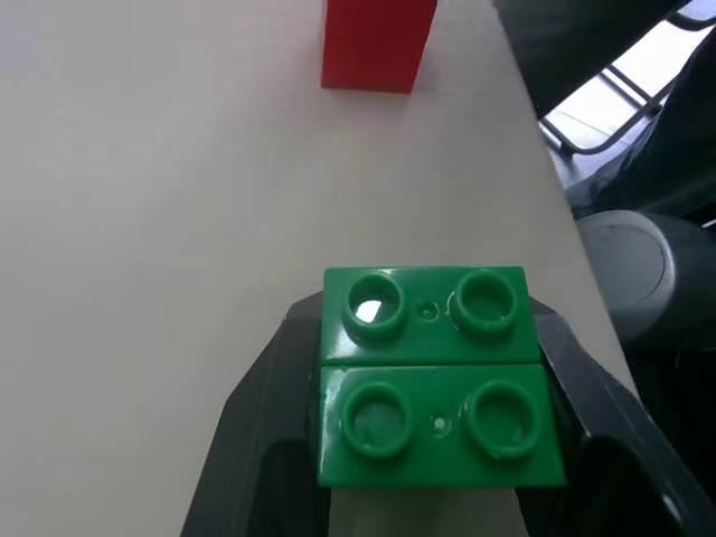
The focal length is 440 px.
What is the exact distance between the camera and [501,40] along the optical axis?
0.544ft

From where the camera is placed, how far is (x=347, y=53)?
13.6 cm

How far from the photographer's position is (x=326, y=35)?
132mm

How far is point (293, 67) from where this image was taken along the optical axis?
0.487ft

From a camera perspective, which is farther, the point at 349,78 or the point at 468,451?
the point at 349,78

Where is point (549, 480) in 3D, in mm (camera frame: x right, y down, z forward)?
(27, 29, 61)

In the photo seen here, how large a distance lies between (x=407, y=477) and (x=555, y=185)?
0.11 metres

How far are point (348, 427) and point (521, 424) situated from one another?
25mm

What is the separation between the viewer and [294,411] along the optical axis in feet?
0.21

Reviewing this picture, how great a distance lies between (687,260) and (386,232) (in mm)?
221

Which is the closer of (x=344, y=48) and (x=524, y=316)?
(x=524, y=316)

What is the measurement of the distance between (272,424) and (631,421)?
1.99 inches

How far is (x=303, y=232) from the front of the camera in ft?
0.39

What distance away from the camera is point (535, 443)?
0.199 feet

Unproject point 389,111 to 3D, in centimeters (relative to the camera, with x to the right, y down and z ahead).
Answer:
(1.1, -5.2, 14.4)

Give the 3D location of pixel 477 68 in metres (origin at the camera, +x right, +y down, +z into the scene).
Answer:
(0.043, -0.073, 0.158)

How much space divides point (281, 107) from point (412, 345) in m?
0.10

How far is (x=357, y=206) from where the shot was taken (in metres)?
0.12

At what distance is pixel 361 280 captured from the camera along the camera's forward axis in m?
0.08

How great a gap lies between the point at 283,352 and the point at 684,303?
0.26m
